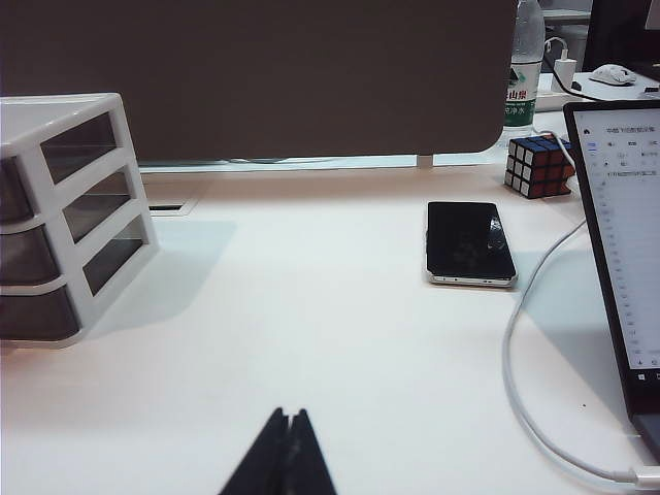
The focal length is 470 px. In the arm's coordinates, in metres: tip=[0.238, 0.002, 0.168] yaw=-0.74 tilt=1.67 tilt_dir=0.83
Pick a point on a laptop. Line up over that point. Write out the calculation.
Laptop: at (620, 257)
Going straight down, the gripper lands: below the image
Offset right in the image ≈ 0.173 m
Offset up in the image ≈ 0.183 m
Image right, in the arm's axes = (cos(yaw), sin(yaw)) = (cos(-0.74), sin(-0.74)) = (0.738, -0.674)
Image up, in the arm's axes = (-sin(yaw), cos(yaw)) = (0.674, 0.738)
Move = offset right · image right + offset up · image up = 0.173 · (0.738, -0.674) + 0.183 · (0.674, 0.738) = (0.251, 0.018) m
New position = tip + move = (0.238, 0.002) + (0.251, 0.018) = (0.489, 0.020) m
Distance to move = √(0.251² + 0.018²) = 0.252 m
Already lined up (within 0.02 m)? 0.252 ≥ 0.02, so no
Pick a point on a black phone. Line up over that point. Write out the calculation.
Black phone: at (469, 241)
Going straight down, the gripper lands: below the image
Offset right in the image ≈ 0.127 m
Offset up in the image ≈ 0.342 m
Image right, in the arm's axes = (cos(yaw), sin(yaw)) = (cos(-0.74), sin(-0.74)) = (0.738, -0.674)
Image up, in the arm's axes = (-sin(yaw), cos(yaw)) = (0.674, 0.738)
Move = offset right · image right + offset up · image up = 0.127 · (0.738, -0.674) + 0.342 · (0.674, 0.738) = (0.324, 0.167) m
New position = tip + move = (0.238, 0.002) + (0.324, 0.167) = (0.562, 0.169) m
Distance to move = √(0.324² + 0.167²) = 0.365 m
Already lined up (within 0.02 m)? 0.365 ≥ 0.02, so no
